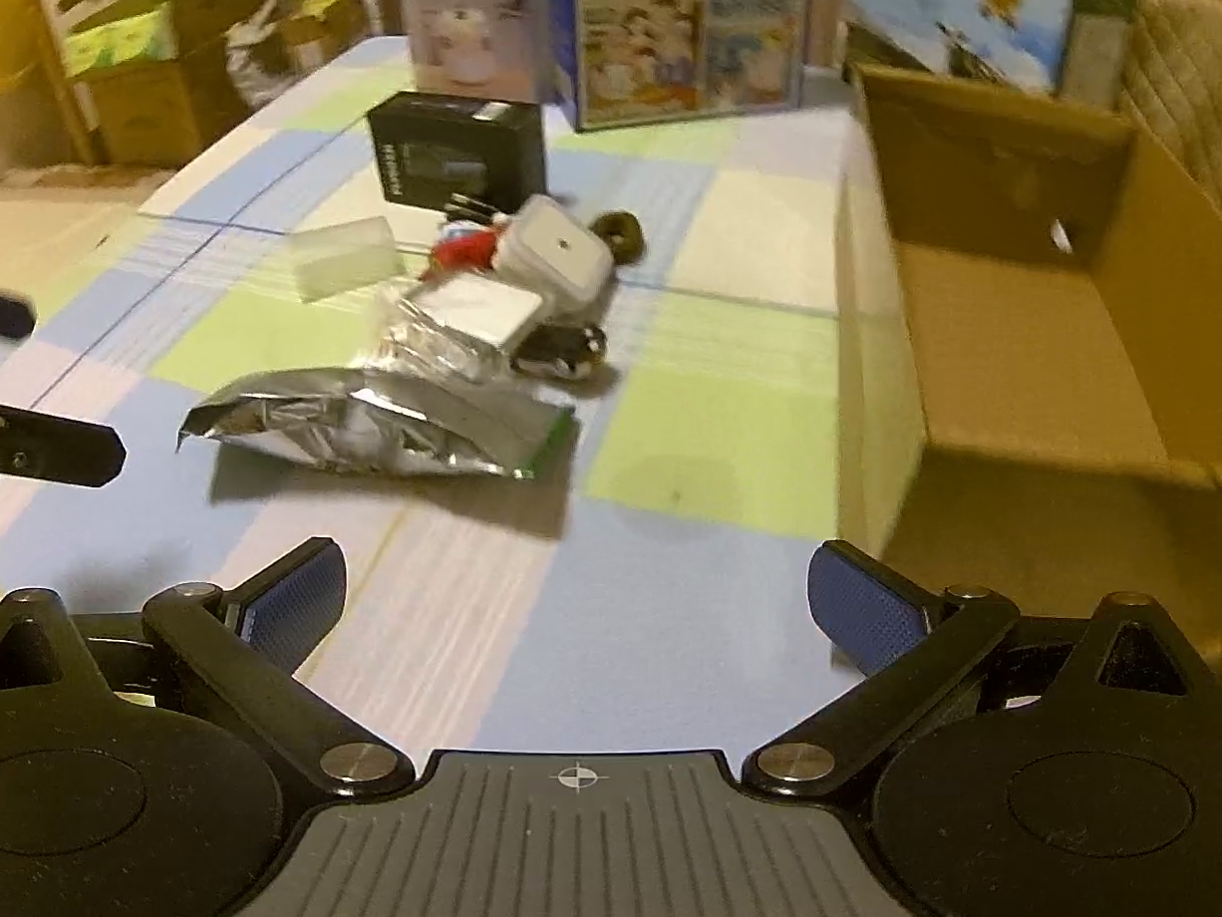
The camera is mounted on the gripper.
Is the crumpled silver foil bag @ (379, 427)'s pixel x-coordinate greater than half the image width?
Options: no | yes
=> no
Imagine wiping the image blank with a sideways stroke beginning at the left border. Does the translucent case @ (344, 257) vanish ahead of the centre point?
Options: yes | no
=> yes
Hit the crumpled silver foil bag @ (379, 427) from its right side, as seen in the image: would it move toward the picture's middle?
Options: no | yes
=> no
